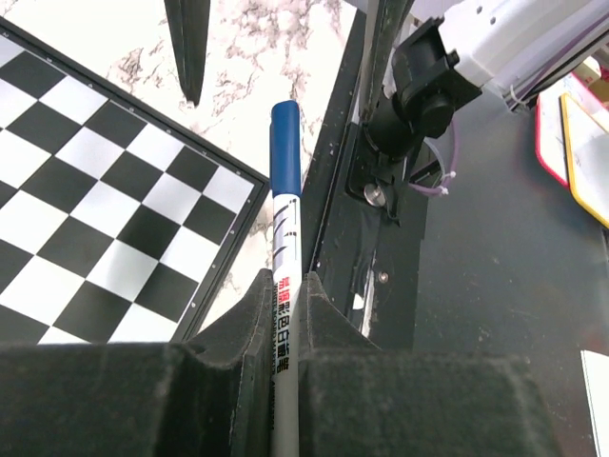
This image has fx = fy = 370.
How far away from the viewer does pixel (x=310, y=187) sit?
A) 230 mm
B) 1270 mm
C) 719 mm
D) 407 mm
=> D
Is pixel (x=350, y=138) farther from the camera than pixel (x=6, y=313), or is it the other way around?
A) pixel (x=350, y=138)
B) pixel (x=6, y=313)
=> A
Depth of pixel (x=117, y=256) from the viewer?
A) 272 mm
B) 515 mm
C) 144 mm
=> A
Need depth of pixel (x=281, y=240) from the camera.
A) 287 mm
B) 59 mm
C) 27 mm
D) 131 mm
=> D
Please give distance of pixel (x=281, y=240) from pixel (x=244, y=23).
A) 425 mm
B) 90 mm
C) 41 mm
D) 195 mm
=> A
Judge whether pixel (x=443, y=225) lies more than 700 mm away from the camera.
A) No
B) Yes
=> A
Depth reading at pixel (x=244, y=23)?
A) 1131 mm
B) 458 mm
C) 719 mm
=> B
